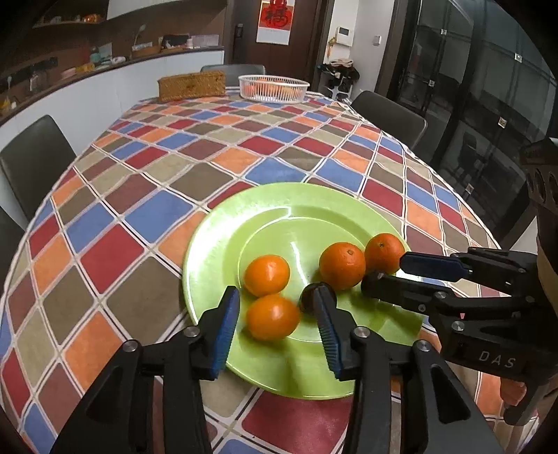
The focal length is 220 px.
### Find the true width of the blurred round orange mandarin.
Around 35 mm.

